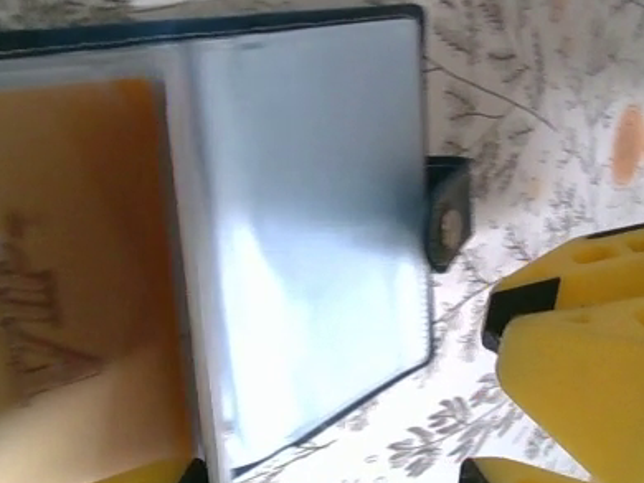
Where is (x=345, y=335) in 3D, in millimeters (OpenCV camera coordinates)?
(6, 24, 165)

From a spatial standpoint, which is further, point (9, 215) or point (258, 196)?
point (258, 196)

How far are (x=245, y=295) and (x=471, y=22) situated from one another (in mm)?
113

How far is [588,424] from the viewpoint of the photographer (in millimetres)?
116

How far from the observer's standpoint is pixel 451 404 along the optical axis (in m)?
0.23

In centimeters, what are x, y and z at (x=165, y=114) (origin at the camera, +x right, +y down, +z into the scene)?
(-2.9, -2.4, 12.0)

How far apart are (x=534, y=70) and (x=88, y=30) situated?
0.17m

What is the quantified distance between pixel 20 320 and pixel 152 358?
0.03 meters

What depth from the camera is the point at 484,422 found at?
25.3 centimetres

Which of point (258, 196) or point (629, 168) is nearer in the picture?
point (258, 196)

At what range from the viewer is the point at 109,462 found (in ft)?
0.39

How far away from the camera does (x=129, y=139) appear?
11.5 centimetres

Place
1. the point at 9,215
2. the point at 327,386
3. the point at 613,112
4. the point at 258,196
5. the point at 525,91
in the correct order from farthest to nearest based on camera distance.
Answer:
the point at 613,112
the point at 525,91
the point at 327,386
the point at 258,196
the point at 9,215

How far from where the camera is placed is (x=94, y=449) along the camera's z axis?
11.7cm

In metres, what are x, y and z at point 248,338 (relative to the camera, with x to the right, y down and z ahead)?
(-0.016, 0.022, 0.142)

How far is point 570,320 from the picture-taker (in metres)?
0.12

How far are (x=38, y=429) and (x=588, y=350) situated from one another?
9.7 cm

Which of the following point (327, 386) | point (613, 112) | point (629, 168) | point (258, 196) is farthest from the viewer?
point (629, 168)

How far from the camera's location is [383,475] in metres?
0.21

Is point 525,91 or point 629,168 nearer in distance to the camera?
point 525,91

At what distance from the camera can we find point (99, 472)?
0.387 ft

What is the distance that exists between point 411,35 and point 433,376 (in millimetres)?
112

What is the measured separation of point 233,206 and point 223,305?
21 mm
